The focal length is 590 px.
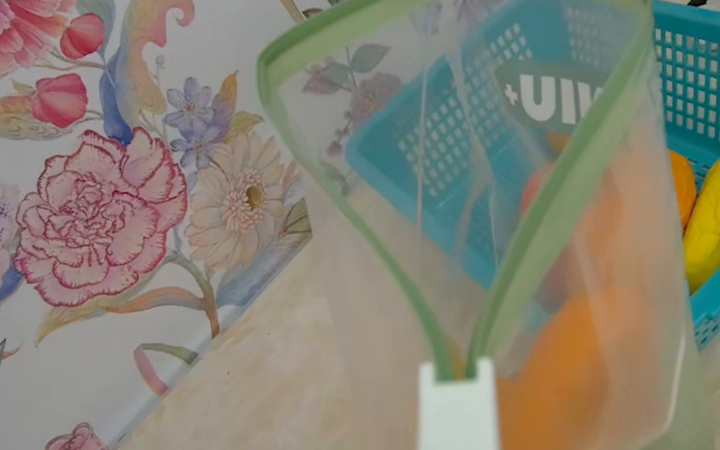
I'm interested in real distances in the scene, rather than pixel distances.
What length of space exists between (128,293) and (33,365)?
0.296 ft

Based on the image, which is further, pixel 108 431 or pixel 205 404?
pixel 108 431

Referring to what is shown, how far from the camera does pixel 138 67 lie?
1.810 feet

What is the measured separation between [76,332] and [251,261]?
166 mm

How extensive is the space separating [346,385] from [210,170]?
246mm

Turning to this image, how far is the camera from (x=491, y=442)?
8.3cm

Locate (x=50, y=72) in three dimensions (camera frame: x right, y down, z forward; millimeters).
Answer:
(-240, -115, 520)

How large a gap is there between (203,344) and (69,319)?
129 millimetres

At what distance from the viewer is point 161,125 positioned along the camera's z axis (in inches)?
22.65

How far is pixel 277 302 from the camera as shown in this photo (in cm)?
61.4

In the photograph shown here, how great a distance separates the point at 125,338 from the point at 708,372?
0.51 meters

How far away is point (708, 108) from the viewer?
0.43 meters

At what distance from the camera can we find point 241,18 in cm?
59.0

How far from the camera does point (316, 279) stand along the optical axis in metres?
0.60

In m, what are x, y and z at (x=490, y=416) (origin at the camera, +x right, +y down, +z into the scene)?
(0.019, 0.026, 0.085)

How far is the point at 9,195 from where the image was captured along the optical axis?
525mm

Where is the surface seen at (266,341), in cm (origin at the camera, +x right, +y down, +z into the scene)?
(-8.2, 10.2, 58.6)

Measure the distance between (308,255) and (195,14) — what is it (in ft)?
0.79

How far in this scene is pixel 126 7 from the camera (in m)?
0.54
